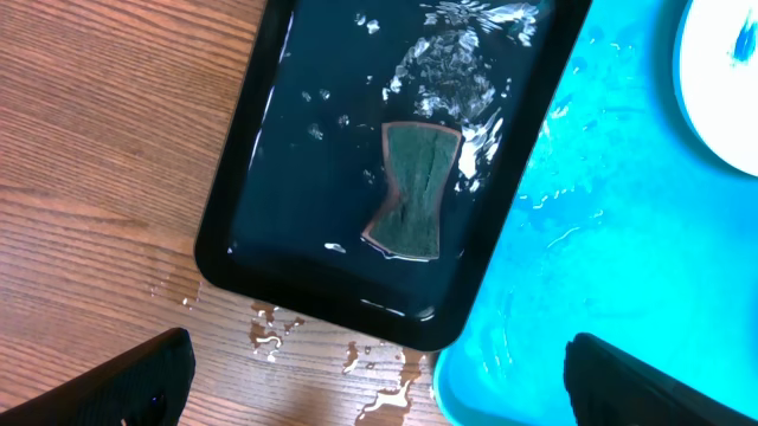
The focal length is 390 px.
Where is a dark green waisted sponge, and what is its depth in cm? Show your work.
Location: (419, 143)
Opposite edges: (398, 255), (423, 123)
Apparent size = sqrt((423 - 398)^2 + (255 - 123)^2) = 134 px
True size: about 9.0 cm
Depth = focal length * true size / apparent size = 390 * 9.0 / 134 = 26.2 cm
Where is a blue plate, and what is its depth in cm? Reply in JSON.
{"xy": [624, 264], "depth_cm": 29.5}
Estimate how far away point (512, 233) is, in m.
0.290
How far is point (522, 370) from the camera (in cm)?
30.7
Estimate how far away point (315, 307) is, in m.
0.283
